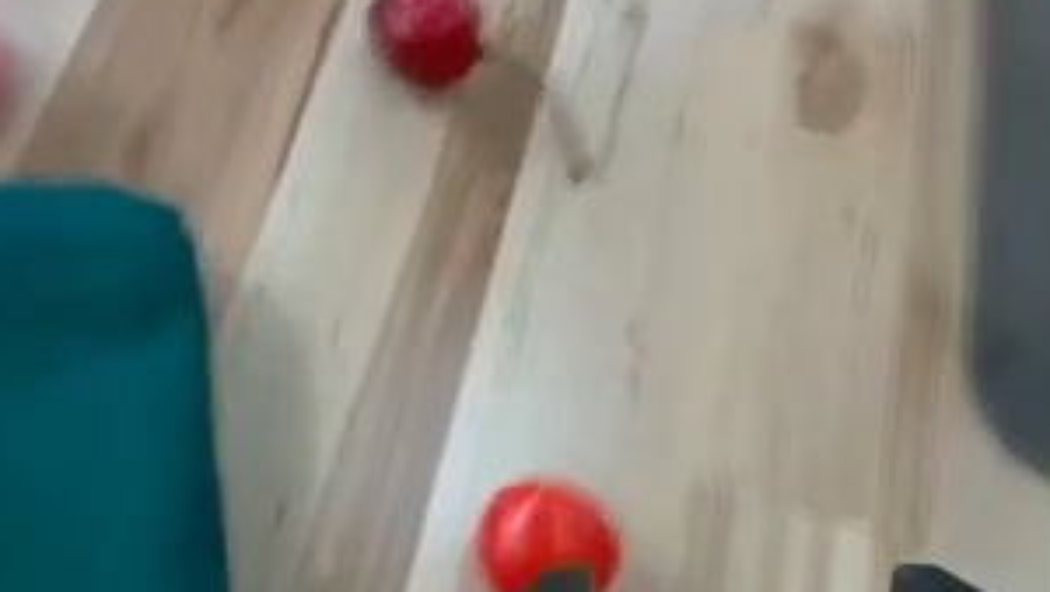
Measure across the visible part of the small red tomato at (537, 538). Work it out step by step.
Physical size ~ 2.6 cm
Edges: (473, 541), (620, 535)
Apparent size = sqrt((620 - 473)**2 + (541 - 535)**2) = 147 px
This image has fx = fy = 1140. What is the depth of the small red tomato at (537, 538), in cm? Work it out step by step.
Depth = focal length * physical size / apparent size = 1140 * 2.6 / 147 = 20.2 cm
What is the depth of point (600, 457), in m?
0.219
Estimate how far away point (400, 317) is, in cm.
21.7
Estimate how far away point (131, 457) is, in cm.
18.1
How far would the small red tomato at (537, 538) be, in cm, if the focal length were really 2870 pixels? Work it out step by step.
Depth = focal length * physical size / apparent size = 2870 * 2.6 / 147 = 50.8 cm
